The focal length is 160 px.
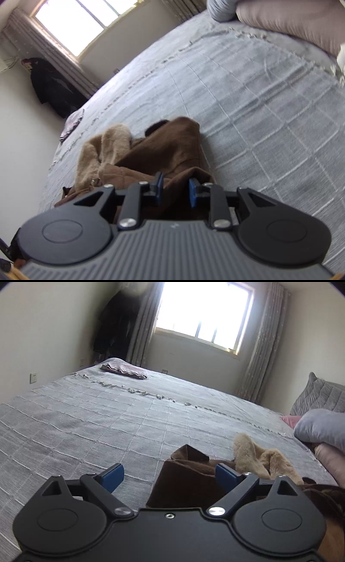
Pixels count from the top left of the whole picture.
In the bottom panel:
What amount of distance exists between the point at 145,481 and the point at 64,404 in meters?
0.368

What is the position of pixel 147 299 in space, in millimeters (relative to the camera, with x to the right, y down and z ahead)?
(-289, -1809, 1709)

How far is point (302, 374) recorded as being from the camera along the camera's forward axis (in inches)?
58.45

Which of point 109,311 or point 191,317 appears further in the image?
point 191,317

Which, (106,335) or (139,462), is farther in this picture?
(106,335)

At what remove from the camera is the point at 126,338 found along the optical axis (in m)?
1.916

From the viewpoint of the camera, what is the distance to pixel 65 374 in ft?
4.760

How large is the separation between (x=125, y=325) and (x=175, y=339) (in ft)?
2.494

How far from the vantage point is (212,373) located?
233.2cm

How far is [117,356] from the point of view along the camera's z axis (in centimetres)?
201.4

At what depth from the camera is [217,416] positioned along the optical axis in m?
0.735

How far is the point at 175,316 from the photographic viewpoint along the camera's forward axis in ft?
6.782

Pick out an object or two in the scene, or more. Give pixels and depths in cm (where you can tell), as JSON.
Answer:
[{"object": "grey bedspread", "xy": [108, 419], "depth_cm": 43.1}, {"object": "brown coat", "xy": [185, 480], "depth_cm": 24.8}, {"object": "curtained window", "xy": [205, 314]}, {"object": "folded pinkish cloth", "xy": [125, 370], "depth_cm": 98.1}]

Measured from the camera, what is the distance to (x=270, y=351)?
196.3 centimetres

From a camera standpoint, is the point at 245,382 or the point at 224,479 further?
the point at 245,382

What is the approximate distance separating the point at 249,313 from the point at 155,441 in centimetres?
275.1

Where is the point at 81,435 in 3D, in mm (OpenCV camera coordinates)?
(-201, 20, 331)

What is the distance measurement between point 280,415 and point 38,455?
1849 mm
